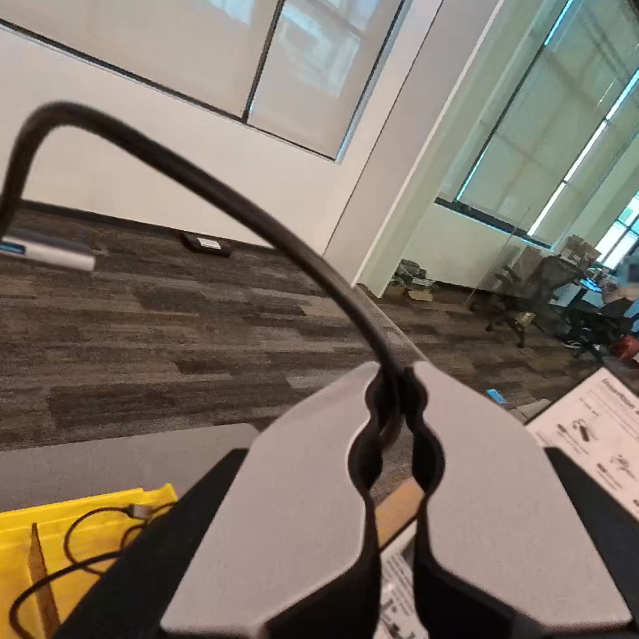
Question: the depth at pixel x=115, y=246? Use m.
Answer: The camera is 2.84 meters from pixel x=115, y=246.

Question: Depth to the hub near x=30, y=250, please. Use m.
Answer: 0.28 meters.

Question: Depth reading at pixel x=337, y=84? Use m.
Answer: It's 3.27 meters away.

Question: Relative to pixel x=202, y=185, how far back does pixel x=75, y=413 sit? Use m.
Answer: Roughly 1.68 meters.

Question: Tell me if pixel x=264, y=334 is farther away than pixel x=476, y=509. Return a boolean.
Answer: True

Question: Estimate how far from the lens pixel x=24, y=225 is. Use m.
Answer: Roughly 2.65 meters.

